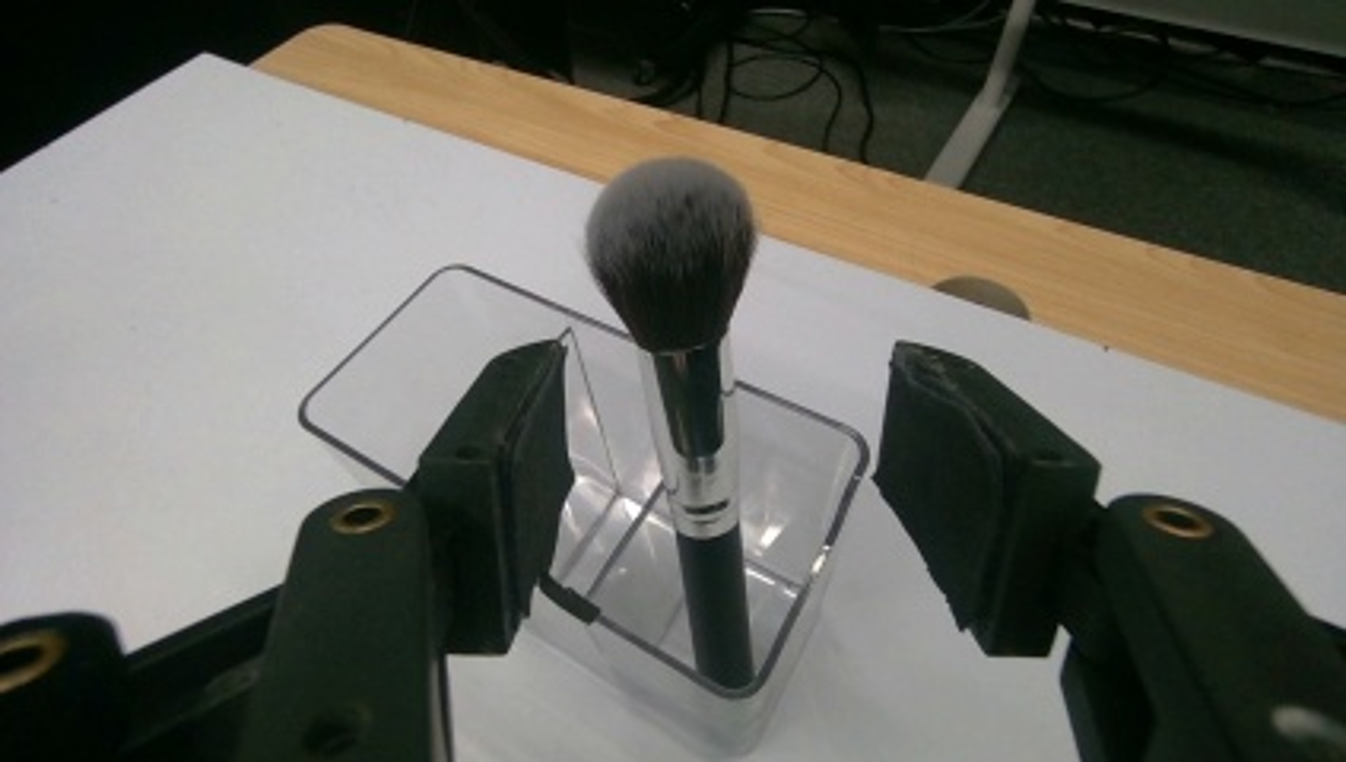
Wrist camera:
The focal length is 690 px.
Where the silver ferrule at (x=684, y=376) currently is, that's where the makeup brush at (x=671, y=233) should go; what's the move in the camera's left/right, up/down and forward/back directions? Answer in centimeters. -> 0.3 cm to the right, 2.6 cm down, 1.8 cm forward
In terms of width, is the silver ferrule smaller than 3 cm? -> yes
